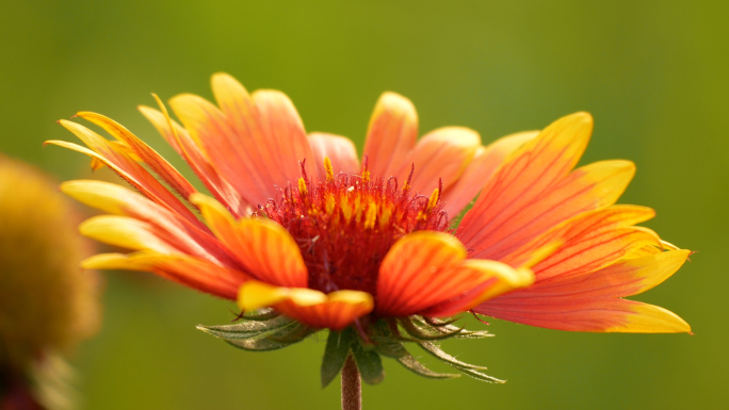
- the orange and yellow flower @ (379,217) length estimate (inches): 3
- measured depth of the flower petal @ (595,299) (inches): 5
